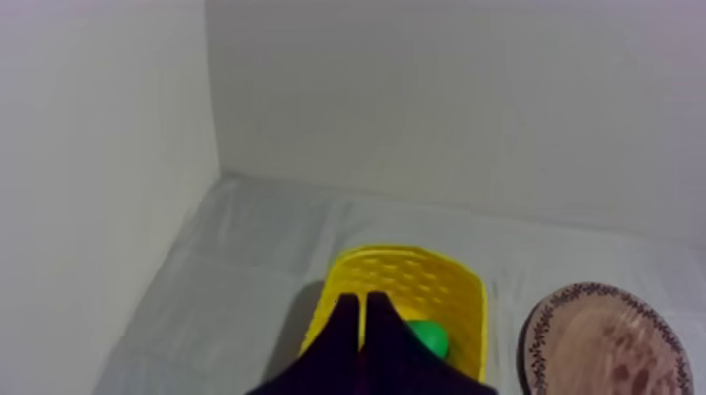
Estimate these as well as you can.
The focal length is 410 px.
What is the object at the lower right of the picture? A round plate with a patterned rim
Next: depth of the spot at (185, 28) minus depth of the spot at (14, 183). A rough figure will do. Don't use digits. Twenty-seven centimetres.
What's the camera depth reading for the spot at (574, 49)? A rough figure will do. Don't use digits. Fifty-four centimetres.
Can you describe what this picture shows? A dark gripper reaches over a yellow basket with a green object in it, beside a brownish plate with a dark patterned rim on a pale surface with plain walls behind.
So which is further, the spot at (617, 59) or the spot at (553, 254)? The spot at (553, 254).
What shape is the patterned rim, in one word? Round
